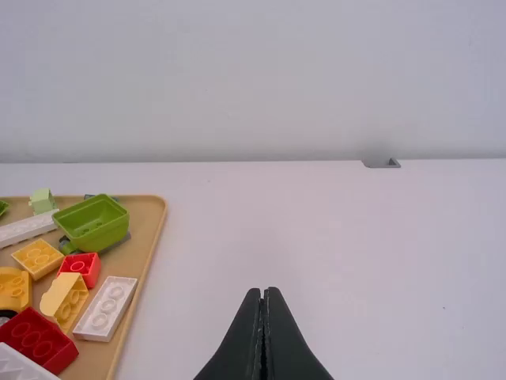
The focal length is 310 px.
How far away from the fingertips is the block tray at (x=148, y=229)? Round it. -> approximately 34 centimeters
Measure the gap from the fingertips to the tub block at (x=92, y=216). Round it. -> approximately 36 centimeters
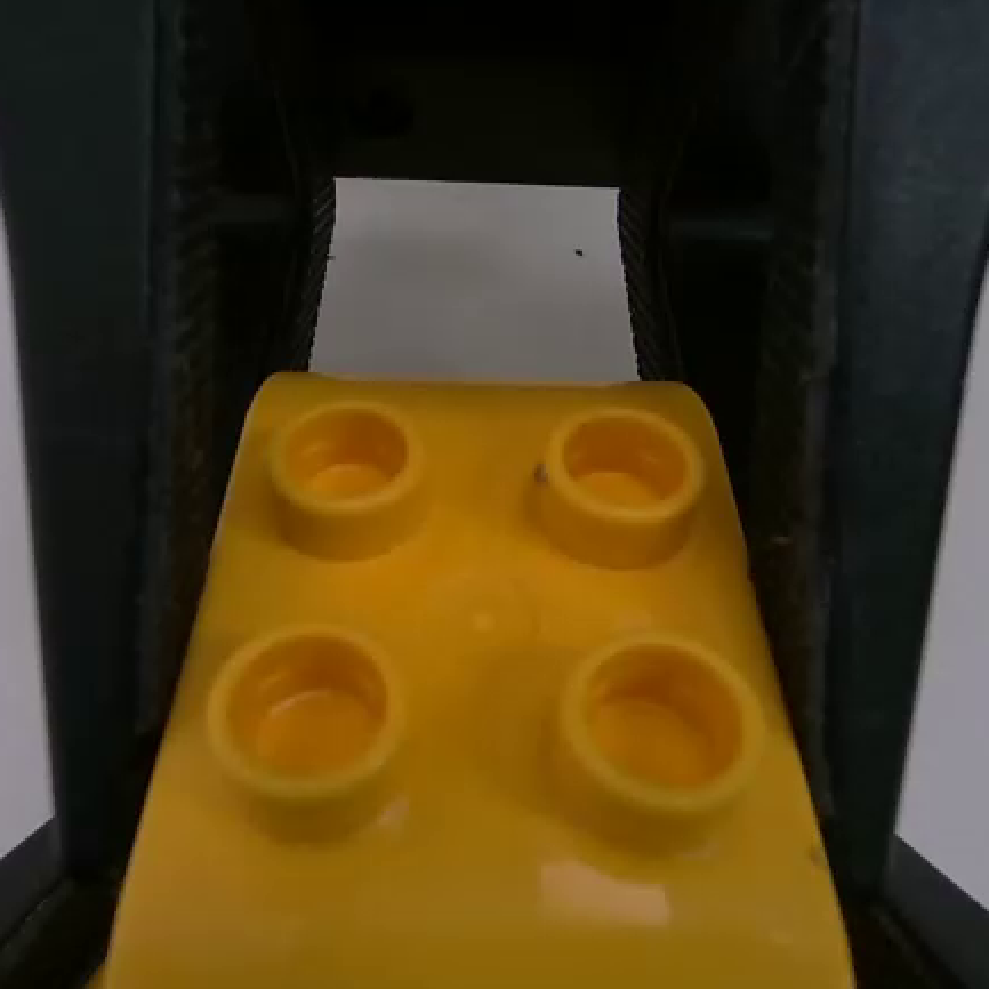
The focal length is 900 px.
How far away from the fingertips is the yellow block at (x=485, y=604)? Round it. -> approximately 5 centimeters
